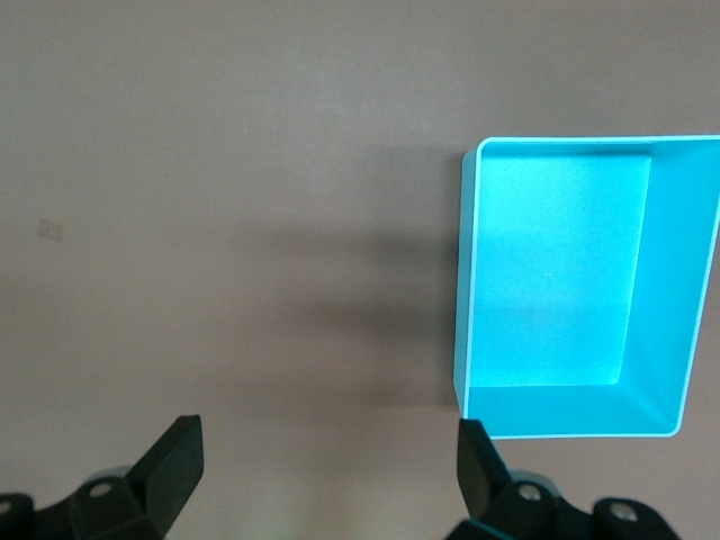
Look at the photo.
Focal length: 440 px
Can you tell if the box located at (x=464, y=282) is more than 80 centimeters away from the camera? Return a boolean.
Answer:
false
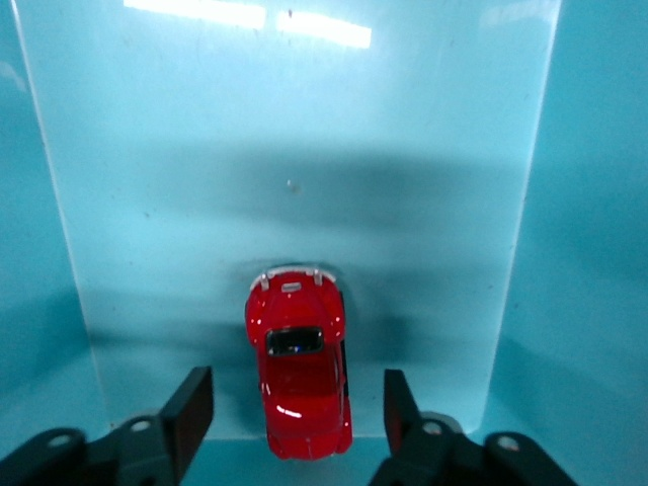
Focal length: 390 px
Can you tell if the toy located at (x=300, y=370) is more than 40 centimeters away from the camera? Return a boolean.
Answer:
false
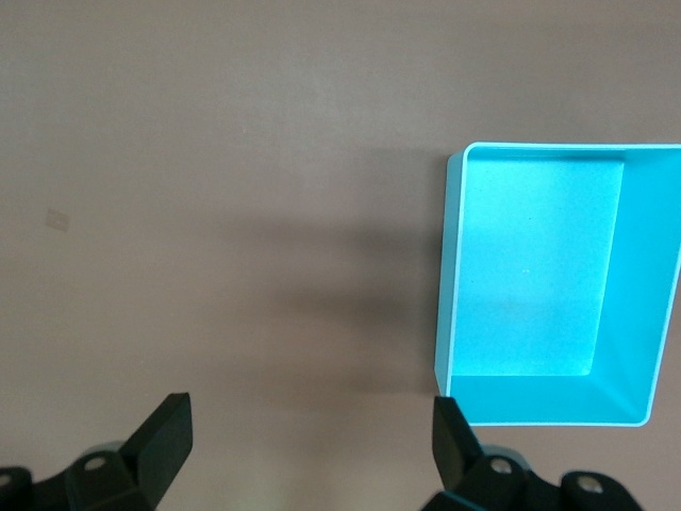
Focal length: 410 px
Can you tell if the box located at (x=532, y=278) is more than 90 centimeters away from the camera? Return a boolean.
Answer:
false
